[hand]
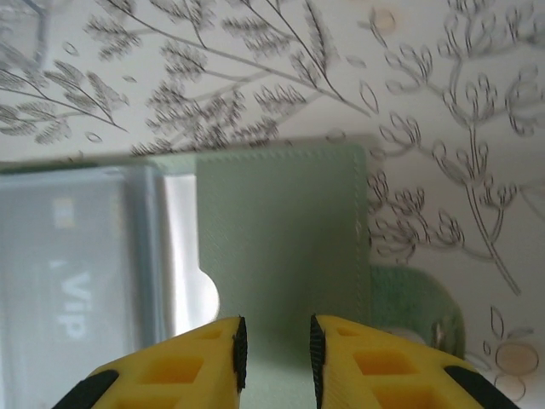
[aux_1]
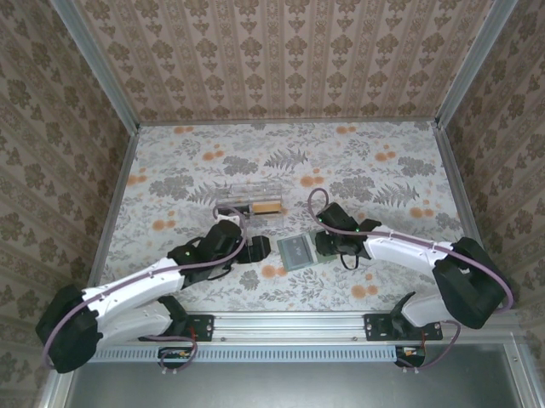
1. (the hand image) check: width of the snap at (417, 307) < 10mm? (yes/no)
No.
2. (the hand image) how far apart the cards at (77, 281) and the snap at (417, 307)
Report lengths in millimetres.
About 124mm.
